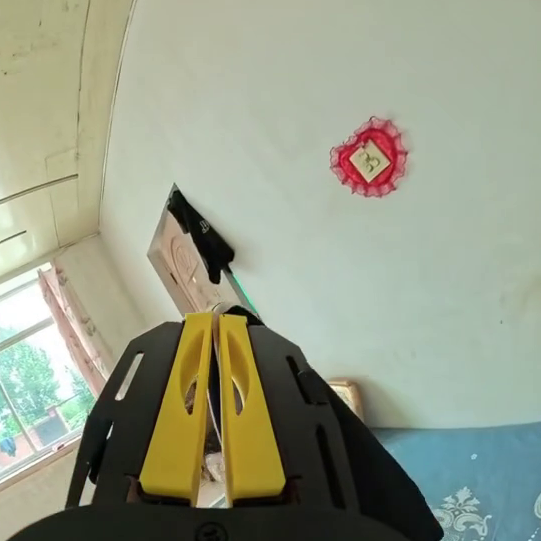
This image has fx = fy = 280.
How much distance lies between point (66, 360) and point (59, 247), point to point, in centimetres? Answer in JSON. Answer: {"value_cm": 147.8}
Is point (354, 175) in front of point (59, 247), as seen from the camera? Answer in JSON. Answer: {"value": true}
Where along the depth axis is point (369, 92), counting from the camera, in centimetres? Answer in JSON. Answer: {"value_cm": 74.5}
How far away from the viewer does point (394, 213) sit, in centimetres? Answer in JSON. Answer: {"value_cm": 84.2}
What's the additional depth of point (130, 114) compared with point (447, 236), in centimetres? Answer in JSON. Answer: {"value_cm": 95.2}
